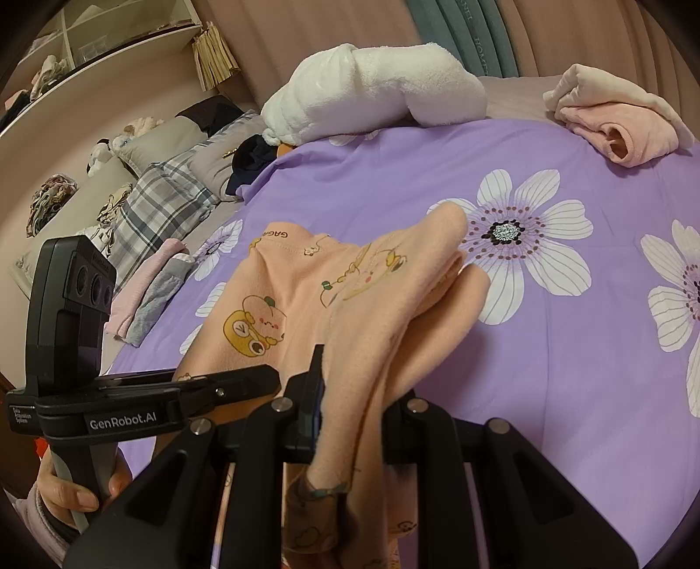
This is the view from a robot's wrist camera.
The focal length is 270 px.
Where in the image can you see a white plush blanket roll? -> (x=376, y=96)
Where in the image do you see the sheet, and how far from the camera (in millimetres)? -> (x=569, y=372), 144 mm
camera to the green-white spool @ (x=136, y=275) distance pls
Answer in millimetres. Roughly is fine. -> no green-white spool in this image
